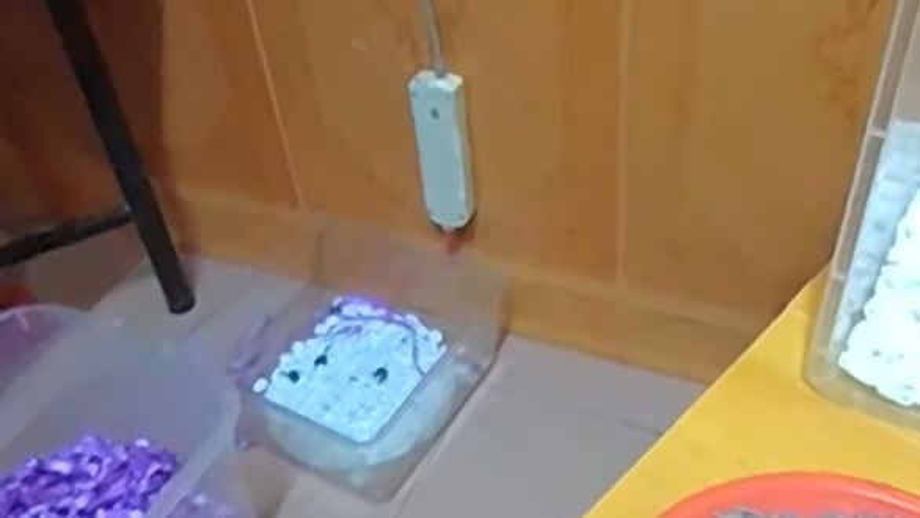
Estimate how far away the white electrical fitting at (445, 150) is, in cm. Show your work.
Edges: (432, 70), (452, 230)
True size ≈ 18.2 cm
Size in the image = √((452 - 432)² + (230 - 70)²) = 161 px
Focal length ≈ 940 px
Distance = focal length × true size / size in the image = 940 × 18.2 / 161 = 106.3 cm
